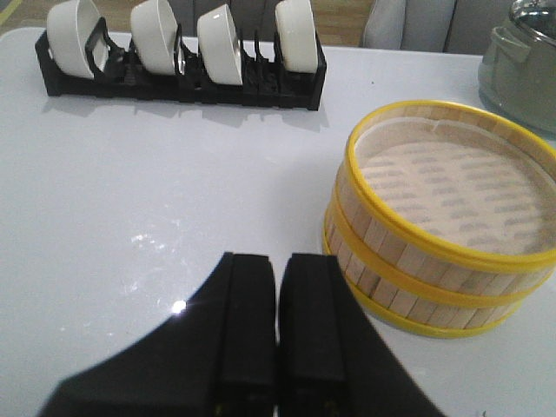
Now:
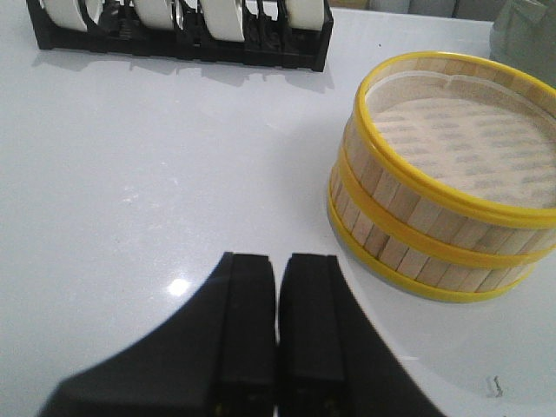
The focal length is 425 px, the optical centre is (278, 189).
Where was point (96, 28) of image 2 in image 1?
[102, 75]
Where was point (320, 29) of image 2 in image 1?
[314, 71]
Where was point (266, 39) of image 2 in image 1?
[263, 82]
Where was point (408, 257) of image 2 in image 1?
[399, 297]
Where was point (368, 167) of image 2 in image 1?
[358, 213]
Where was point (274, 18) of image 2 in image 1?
[271, 60]
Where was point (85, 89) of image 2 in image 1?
[92, 133]
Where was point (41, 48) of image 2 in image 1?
[49, 95]
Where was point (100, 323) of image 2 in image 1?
hidden
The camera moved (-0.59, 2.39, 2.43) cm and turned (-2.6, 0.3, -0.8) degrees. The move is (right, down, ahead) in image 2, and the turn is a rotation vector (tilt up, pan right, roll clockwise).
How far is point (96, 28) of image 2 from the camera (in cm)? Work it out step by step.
Same point in image 1: (102, 75)
Lens distortion: small
Corrected for the turn = (102, 75) rotated by (2.6, -0.3, 0.8) degrees = (99, 51)
Parallax in y = 51 - 28 = 23 px
Pixels from centre = 51 - 189 = -138 px
Depth = (focal length × move down - pixels from centre × move ahead) / parallax = (425 × 2.39 - (-138) × 2.43) / 23 = (1015.75 - (-335.34)) / 23 = 1351.09 / 23 = 58.7 cm
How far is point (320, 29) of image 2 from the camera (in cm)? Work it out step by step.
Same point in image 1: (314, 71)
Lens distortion: small
Corrected for the turn = (314, 71) rotated by (2.6, -0.3, 0.8) degrees = (314, 51)
Parallax in y = 51 - 29 = 22 px
Pixels from centre = 51 - 189 = -138 px
Depth = (focal length × move down - pixels from centre × move ahead) / parallax = (425 × 2.39 - (-138) × 2.43) / 22 = (1015.75 - (-335.34)) / 22 = 1351.09 / 22 = 61.4 cm
